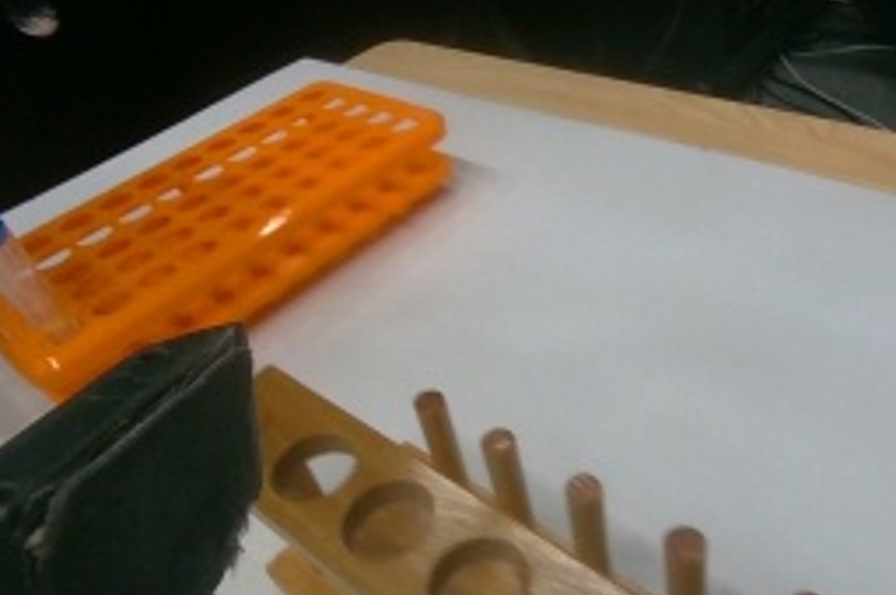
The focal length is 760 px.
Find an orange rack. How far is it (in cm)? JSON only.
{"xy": [169, 260], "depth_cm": 35.7}
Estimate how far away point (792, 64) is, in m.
1.928
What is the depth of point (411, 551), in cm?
17.4
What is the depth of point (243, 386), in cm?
8.2
